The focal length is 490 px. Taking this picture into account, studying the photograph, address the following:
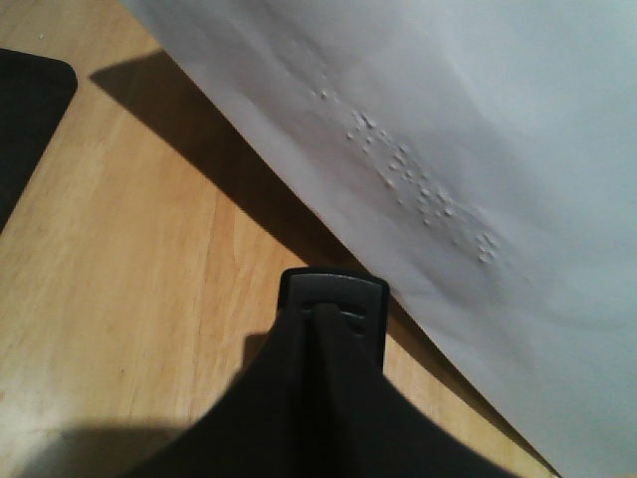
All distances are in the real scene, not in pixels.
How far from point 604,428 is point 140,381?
0.18m

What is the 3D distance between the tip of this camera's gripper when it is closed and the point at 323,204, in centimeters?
8.5

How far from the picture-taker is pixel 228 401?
0.08 m

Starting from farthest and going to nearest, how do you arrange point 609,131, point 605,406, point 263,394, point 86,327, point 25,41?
1. point 25,41
2. point 86,327
3. point 605,406
4. point 609,131
5. point 263,394

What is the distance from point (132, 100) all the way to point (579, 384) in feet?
0.80

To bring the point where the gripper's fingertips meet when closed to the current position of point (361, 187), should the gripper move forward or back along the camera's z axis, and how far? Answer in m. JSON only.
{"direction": "forward", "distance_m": 0.068}

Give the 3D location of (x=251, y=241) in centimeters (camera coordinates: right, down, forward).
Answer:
(-2.7, 1.1, 23.3)

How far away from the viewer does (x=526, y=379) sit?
193 mm

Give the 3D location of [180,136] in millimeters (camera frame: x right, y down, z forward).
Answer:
(-66, -42, 256)

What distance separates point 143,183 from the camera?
24.0 centimetres

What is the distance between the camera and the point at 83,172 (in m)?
0.24

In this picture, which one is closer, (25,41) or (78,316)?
(78,316)

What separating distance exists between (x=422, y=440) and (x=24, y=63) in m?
0.28

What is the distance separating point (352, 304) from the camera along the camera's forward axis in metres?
0.13

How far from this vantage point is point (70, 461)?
18.5cm

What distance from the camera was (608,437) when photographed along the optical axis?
0.18m

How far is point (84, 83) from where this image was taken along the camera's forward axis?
26.4 cm

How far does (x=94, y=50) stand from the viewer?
27.7 centimetres

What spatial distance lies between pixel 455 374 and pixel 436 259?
0.06 metres

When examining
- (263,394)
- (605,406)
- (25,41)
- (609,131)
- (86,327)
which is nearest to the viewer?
(263,394)

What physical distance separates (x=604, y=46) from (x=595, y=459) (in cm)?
14.7

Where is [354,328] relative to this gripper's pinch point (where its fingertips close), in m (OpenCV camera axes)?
(0.012, -0.001, 0.010)

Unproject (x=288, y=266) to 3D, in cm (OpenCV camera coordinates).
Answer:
(-0.9, 2.3, 22.9)

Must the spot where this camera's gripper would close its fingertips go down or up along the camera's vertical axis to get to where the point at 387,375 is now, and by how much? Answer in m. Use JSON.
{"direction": "down", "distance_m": 0.038}

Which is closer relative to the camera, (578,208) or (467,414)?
(578,208)
